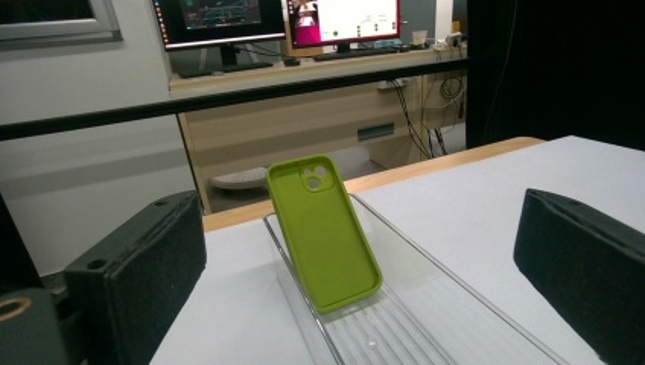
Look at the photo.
**What's the length of the vector from the tray at <426, 303> to the case at <324, 231> in inches?**
About 4.5 inches, straight-line.

**What's the length of the vector from point <574, 260> to point <279, 35> in inches?**
About 72.4 inches, straight-line.

**What's the length of the vector from point <84, 90> to point <195, 168> in inches?**
About 18.6 inches, straight-line.

**What's the length of the vector from point <339, 101> to point <524, 321> in inches?**
About 54.2 inches, straight-line.

**i need the depth for the case at <324, 231>
Use inches.**
I'd say 12.8 inches.

**what depth is the tray at <426, 303> at
Use inches.**
The tray at <426, 303> sits about 11.7 inches away.

**Along the viewing direction, how far away is point <574, 260> in inches?**
Around 2.8 inches.

